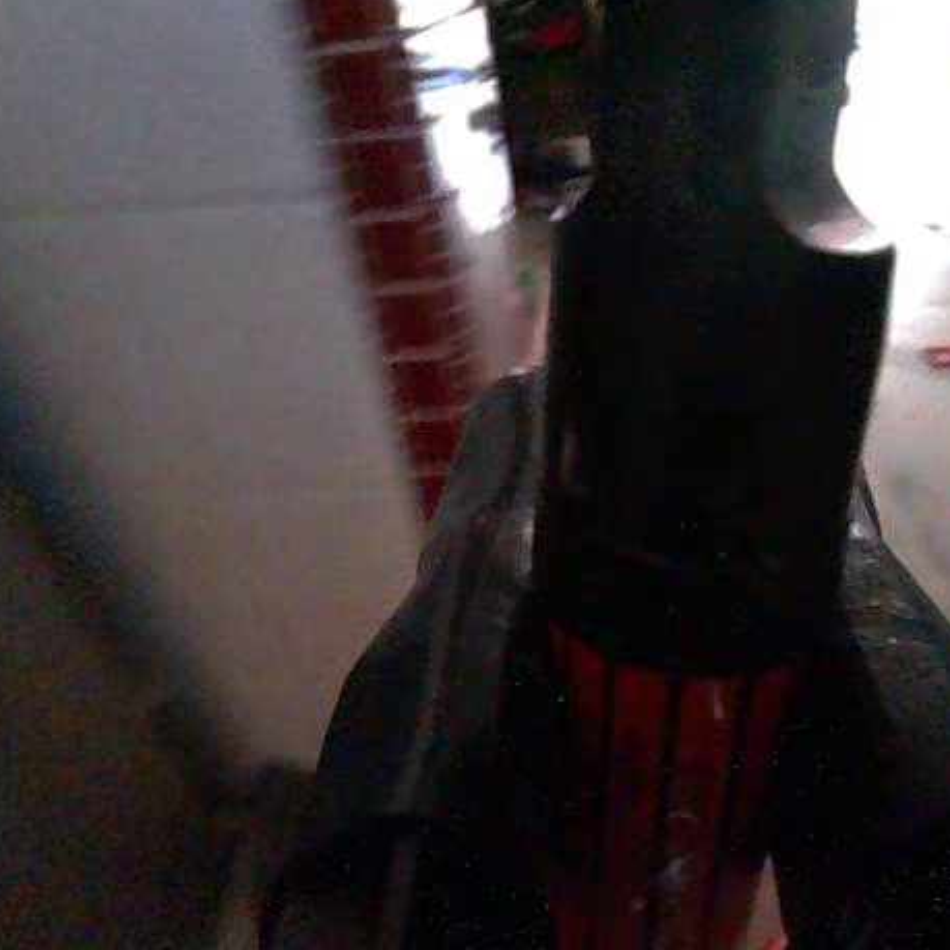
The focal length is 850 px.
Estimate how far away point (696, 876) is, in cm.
7.1
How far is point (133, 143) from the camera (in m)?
0.531
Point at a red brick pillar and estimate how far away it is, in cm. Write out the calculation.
Pixel: (400, 203)
Edges: (355, 237), (453, 214)
Size in pixels = √((453 - 355)² + (237 - 214)²) = 101 px
Actual size ≈ 6.5 cm
Distance = focal length · actual size / size in pixels = 850 · 6.5 / 101 = 54.7 cm
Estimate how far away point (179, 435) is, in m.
0.666
